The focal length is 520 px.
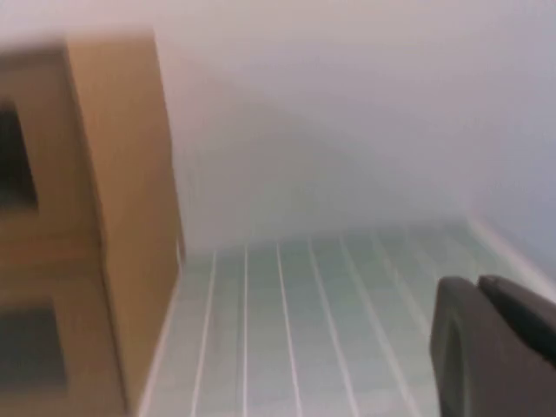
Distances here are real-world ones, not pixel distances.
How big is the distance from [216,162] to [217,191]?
0.041 m

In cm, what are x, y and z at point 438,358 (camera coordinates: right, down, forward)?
(3.6, 3.1, 11.2)

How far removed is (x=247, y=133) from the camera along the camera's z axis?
2.264 feet

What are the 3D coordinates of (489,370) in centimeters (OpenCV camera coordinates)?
(3.1, 2.2, 7.6)

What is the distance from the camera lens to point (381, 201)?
0.728 m

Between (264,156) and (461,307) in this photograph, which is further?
(264,156)

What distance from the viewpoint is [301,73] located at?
2.188ft

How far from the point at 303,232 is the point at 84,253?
0.366 m

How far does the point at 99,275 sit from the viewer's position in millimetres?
435

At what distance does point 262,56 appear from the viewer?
2.154 feet

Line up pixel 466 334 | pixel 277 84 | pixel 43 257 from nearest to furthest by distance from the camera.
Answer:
pixel 466 334, pixel 43 257, pixel 277 84

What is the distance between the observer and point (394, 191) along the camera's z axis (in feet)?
2.376

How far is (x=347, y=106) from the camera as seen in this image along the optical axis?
68.3 centimetres

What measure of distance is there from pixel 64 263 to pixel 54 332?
0.208 feet

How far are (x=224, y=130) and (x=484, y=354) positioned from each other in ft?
2.064

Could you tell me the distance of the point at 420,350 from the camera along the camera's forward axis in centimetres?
47.8

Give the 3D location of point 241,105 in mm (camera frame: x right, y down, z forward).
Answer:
(-39, -141, 679)

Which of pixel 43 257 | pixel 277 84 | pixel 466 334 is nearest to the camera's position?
pixel 466 334

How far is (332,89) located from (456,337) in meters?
0.609

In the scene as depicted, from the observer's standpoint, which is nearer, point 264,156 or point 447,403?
point 447,403

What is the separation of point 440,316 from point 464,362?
30 mm

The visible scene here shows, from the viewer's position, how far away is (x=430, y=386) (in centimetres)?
43.2

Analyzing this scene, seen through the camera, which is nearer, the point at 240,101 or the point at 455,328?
the point at 455,328
